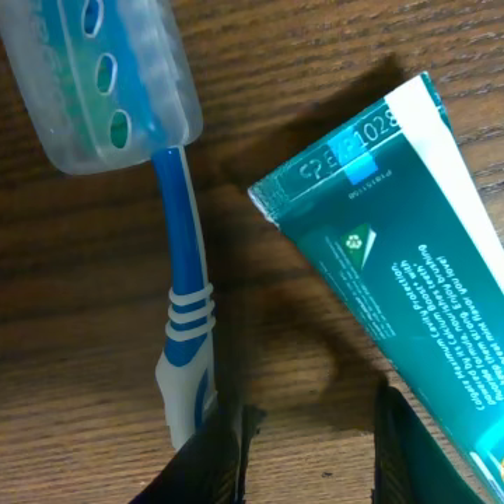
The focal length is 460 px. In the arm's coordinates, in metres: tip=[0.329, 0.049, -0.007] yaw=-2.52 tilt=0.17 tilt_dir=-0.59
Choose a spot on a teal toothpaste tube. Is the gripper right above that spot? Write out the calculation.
Teal toothpaste tube: pixel (373, 200)
Where the gripper would land: (293, 404)
Offset right in the picture ≈ 0.014 m
Offset up in the picture ≈ 0.047 m
Picture right, in the arm's axes = (cos(yaw), sin(yaw)) = (cos(-2.52), sin(-2.52)) = (-0.813, -0.582)
Picture up, in the arm's axes = (-sin(yaw), cos(yaw)) = (0.582, -0.813)
Move = offset right · picture right + offset up · picture up = 0.014 · (-0.813, -0.582) + 0.047 · (0.582, -0.813) = (0.016, -0.046) m
Target = tip + move = (0.329, 0.049) + (0.016, -0.046) = (0.345, 0.003) m
Length of the move = √(0.016² + (-0.046)²) = 0.049 m
Lined up (within 0.02 m)? 0.049 ≥ 0.02, so no
